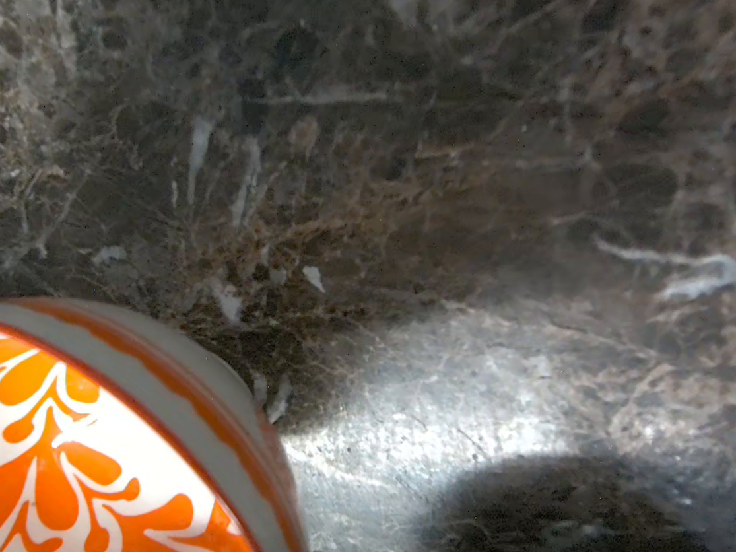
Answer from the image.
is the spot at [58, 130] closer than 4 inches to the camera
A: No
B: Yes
A

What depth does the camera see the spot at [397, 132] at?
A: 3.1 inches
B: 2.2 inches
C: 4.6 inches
C

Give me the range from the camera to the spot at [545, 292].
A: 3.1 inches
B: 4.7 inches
B

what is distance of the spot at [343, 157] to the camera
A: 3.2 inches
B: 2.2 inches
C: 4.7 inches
C

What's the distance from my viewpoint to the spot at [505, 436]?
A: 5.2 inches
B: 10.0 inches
A

